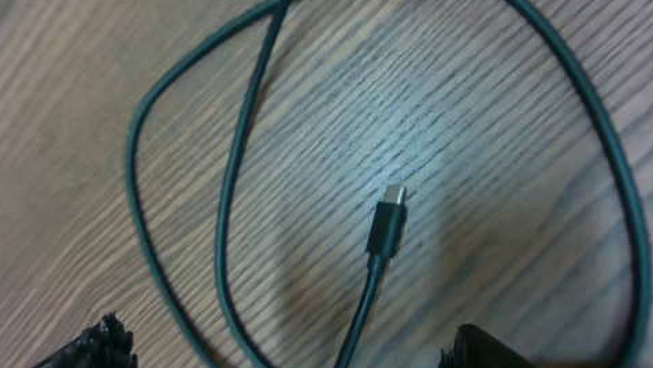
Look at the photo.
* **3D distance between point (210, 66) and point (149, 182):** 60 mm.
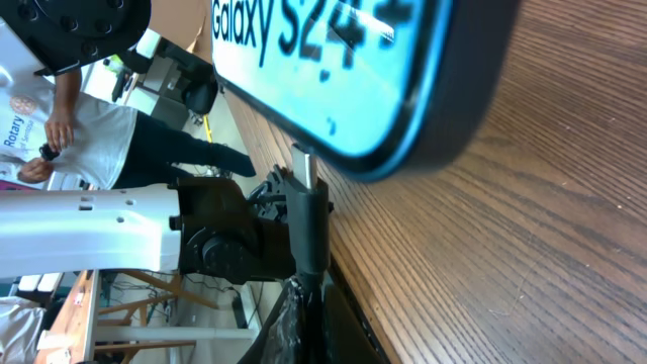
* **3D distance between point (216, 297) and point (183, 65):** 2461 mm.
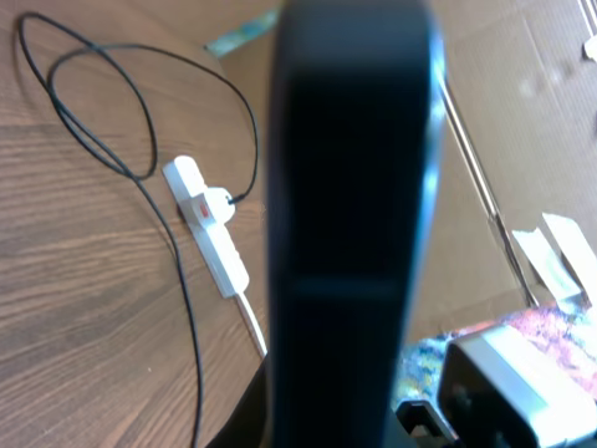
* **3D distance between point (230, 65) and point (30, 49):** 618 mm.
